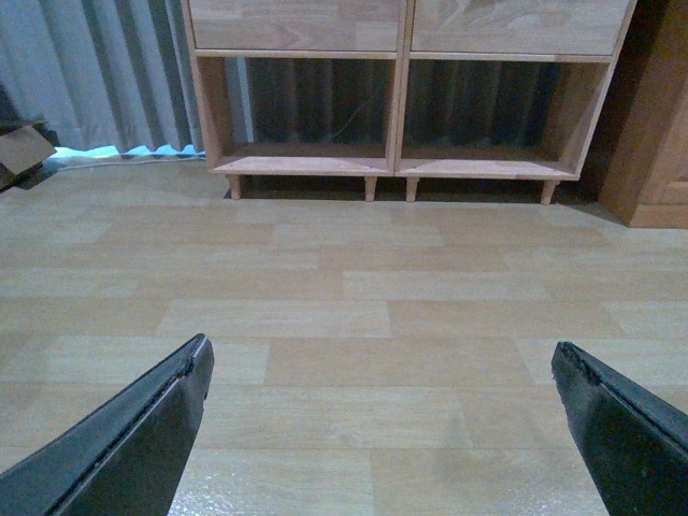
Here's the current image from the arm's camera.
Which has more distance from the camera: pixel [88, 217] or pixel [152, 62]? Pixel [152, 62].
Could you estimate how far pixel [332, 343] is from the camera? 838 mm.
Pixel [604, 256] is how far from the camera? 1133 mm.
I want the one farther from the camera, pixel [182, 295] or pixel [417, 475]. Pixel [182, 295].
Find the real distance, not the image one, between pixel [332, 343] and pixel [604, 256]. 794 mm.
Estimate how far from the lens pixel [205, 43] is. 1146 mm.
In the actual world, pixel [88, 217] is how far from pixel [182, 295]? 551 mm.
